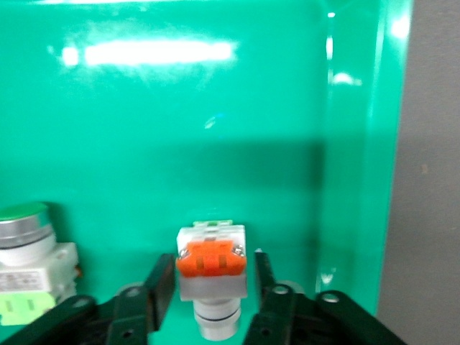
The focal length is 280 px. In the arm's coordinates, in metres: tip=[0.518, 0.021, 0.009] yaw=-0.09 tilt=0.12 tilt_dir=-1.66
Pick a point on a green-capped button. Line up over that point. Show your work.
Green-capped button: pixel (25, 248)
Spot straight below the gripper: (214, 280)
Offset right in the image ~ -0.102 m
Offset up in the image ~ 0.027 m
Image right, in the arm's axes = (cos(yaw), sin(yaw)) = (cos(-0.09), sin(-0.09)) = (0.996, -0.090)
Image up, in the arm's axes = (-sin(yaw), cos(yaw)) = (0.090, 0.996)
Move = offset right * image right + offset up * image up = -0.102 * (0.996, -0.090) + 0.027 * (0.090, 0.996) = (-0.099, 0.036) m
Target = tip + move = (0.518, 0.021) + (-0.099, 0.036) = (0.419, 0.057) m
Length of the move = sqrt((-0.099)**2 + 0.036**2) = 0.105 m
Lined up already (within 0.02 m)? 0.105 >= 0.02, so no
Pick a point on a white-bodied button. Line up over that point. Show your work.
White-bodied button: pixel (213, 270)
Spot straight below the gripper: (214, 280)
Offset right in the image ~ 0.001 m
Offset up in the image ~ 0.016 m
Image right, in the arm's axes = (cos(yaw), sin(yaw)) = (cos(-0.09), sin(-0.09)) = (0.996, -0.090)
Image up, in the arm's axes = (-sin(yaw), cos(yaw)) = (0.090, 0.996)
Move = offset right * image right + offset up * image up = 0.001 * (0.996, -0.090) + 0.016 * (0.090, 0.996) = (0.002, 0.016) m
Target = tip + move = (0.518, 0.021) + (0.002, 0.016) = (0.520, 0.037) m
Length of the move = sqrt(0.002**2 + 0.016**2) = 0.016 m
Lined up already (within 0.02 m)? 0.016 < 0.02, so yes
